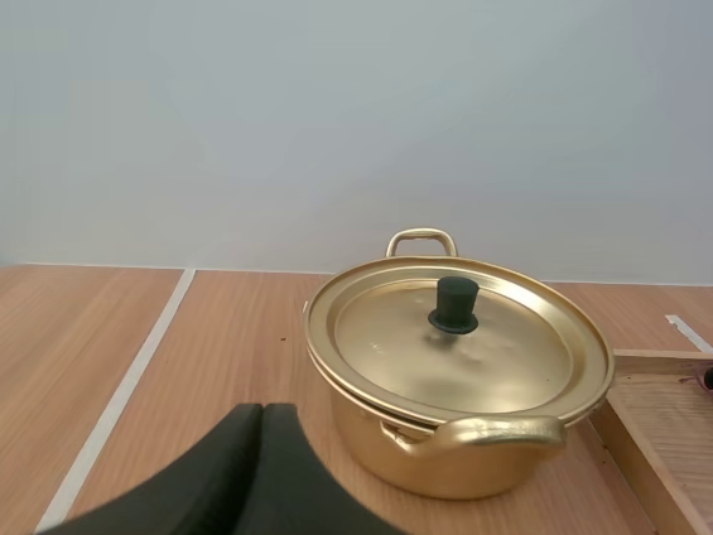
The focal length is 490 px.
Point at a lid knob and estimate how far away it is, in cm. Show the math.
Location: (457, 304)
Endpoints: (452, 333), (454, 277)
Apparent span = √((454 − 452)² + (333 − 277)²) = 56 px
Actual span ≈ 3.2 cm
Distance from the camera = focal length × actual span ÷ apparent span = 490 × 3.2 ÷ 56 = 28.0 cm
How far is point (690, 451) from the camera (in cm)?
28.9
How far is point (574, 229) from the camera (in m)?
0.46
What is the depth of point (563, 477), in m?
0.28
